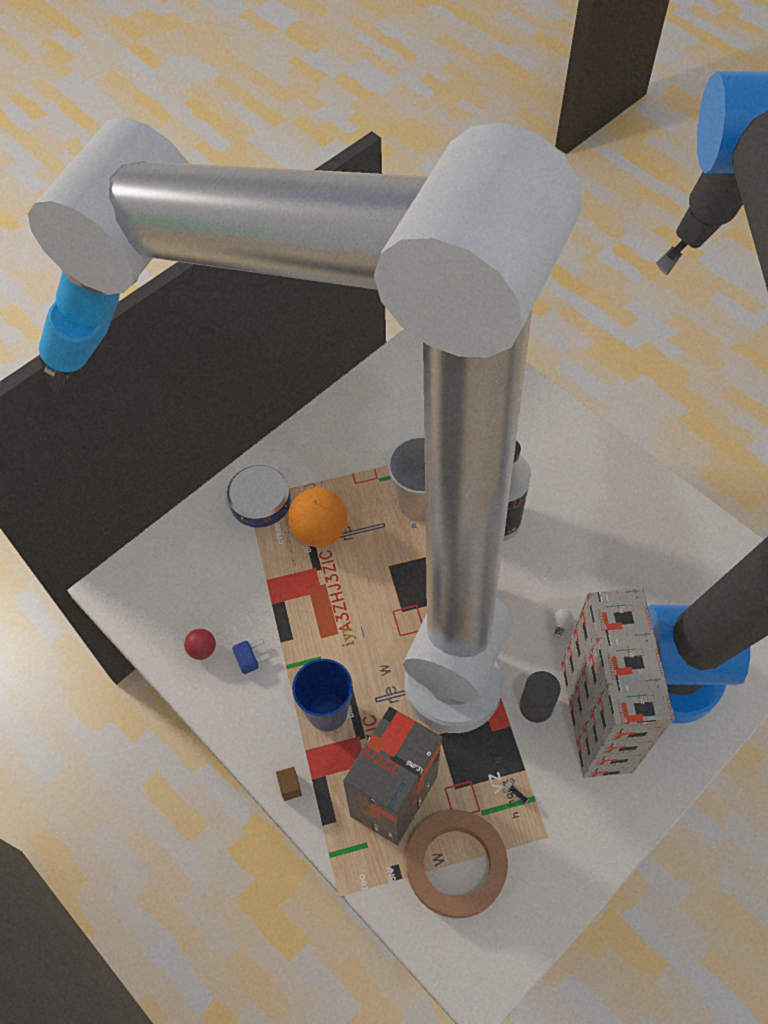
Query: Relative to the camera, is the ball at (200,644) farther off than the box at (615,683)?
A. Yes
B. No
Result: A
Query: Relative to the camera, is the cup at (323,693) farther off than pixel (268,298)?
A. Yes
B. No
Result: B
Query: Relative to the camera, is pixel (67,133) farther off than pixel (277,767)?
A. No
B. Yes
Result: B
Query: Relative to the camera, is pixel (725,674) farther off than pixel (556,251)?
A. Yes
B. No
Result: A
Query: how far away is pixel (563,625) from the camera in this shot
A. 2.4 ft
B. 4.2 ft
Result: B
Query: Depth of the block at (289,783) from the viewer?
A. 5.9 ft
B. 3.8 ft
Result: B
